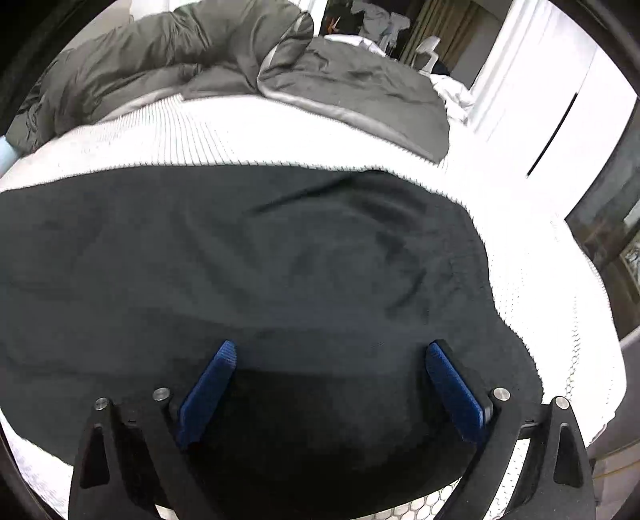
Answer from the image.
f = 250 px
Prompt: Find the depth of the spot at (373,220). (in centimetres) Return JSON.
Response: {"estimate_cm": 18.8}

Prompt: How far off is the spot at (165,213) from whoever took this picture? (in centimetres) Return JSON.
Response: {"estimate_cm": 16.4}

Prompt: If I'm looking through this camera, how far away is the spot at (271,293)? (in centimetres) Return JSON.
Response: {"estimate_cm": 14.1}

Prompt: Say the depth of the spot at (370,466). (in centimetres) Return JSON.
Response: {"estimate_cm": 8.5}

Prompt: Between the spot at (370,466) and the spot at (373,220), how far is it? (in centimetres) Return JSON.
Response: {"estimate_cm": 16.7}

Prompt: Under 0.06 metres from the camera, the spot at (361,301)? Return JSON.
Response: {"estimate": false}

